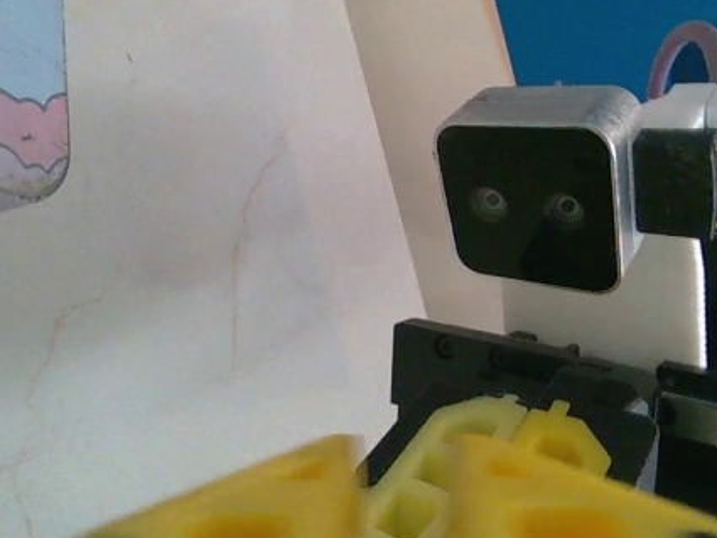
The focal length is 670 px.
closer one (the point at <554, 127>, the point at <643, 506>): The point at <643, 506>.
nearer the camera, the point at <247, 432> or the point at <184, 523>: The point at <184, 523>.
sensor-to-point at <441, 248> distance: 66.1 centimetres.
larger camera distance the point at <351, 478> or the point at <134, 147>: The point at <134, 147>.
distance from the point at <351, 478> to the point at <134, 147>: 23.9 centimetres.
